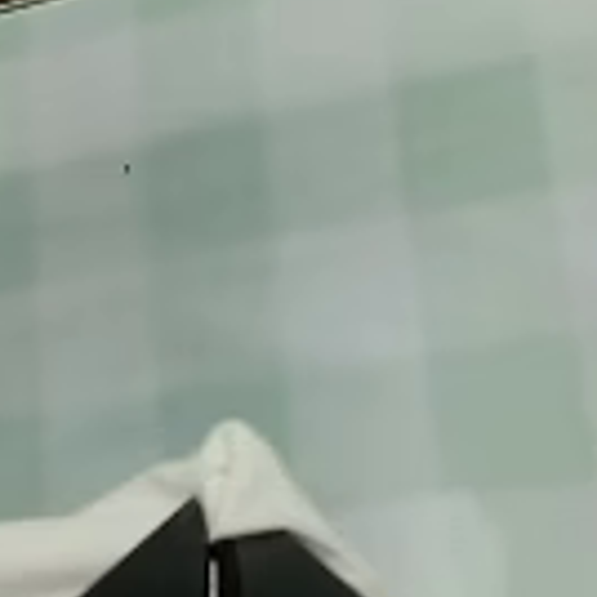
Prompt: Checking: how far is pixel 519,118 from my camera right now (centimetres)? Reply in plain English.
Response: The camera sees pixel 519,118 at a depth of 30 centimetres.

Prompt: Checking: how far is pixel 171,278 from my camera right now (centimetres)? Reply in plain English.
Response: The camera sees pixel 171,278 at a depth of 31 centimetres.

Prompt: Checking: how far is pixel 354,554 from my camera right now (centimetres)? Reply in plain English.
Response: The camera sees pixel 354,554 at a depth of 28 centimetres.

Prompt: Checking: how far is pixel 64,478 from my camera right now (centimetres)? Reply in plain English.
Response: The camera sees pixel 64,478 at a depth of 30 centimetres.

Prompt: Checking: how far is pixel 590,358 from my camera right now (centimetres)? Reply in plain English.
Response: The camera sees pixel 590,358 at a depth of 28 centimetres.

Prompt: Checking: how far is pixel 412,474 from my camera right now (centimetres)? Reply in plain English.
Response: The camera sees pixel 412,474 at a depth of 28 centimetres.

